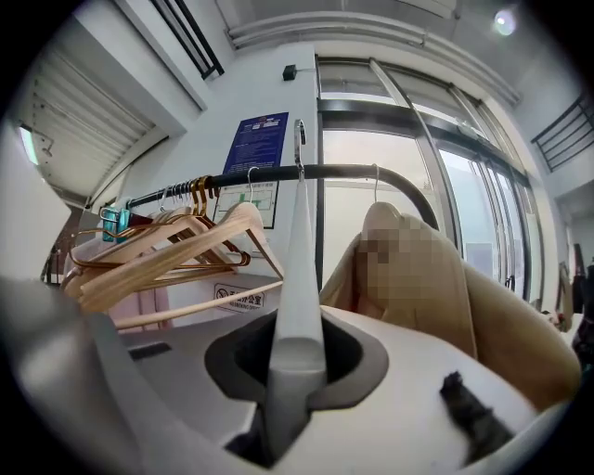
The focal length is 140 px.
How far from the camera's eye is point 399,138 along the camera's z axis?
3.113ft

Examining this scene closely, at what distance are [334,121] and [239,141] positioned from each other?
2.874 feet

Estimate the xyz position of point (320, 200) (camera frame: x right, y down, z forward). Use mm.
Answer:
(121, -197, 753)

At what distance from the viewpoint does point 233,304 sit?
0.536 m

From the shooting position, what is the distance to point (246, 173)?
22.0 cm

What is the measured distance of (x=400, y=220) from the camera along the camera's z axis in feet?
0.452

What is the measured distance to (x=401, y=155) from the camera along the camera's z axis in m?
0.918

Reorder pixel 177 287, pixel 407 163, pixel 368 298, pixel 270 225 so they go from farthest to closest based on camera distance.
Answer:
pixel 407 163 → pixel 177 287 → pixel 270 225 → pixel 368 298

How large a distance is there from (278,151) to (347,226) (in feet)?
1.795

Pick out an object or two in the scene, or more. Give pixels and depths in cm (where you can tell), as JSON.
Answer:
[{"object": "hanger", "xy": [301, 250]}, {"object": "rail", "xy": [342, 172], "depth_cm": 19.9}]

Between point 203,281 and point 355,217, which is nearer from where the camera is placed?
point 203,281

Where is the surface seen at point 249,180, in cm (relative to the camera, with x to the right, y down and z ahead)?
(-8.4, -9.5, 22.0)

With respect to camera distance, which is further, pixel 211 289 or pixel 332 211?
pixel 332 211

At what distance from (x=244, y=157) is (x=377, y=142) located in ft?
3.556

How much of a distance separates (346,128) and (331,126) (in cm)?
13.1

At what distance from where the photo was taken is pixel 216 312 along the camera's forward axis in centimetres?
54.2

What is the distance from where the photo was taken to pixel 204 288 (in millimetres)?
572

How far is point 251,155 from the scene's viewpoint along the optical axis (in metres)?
0.614
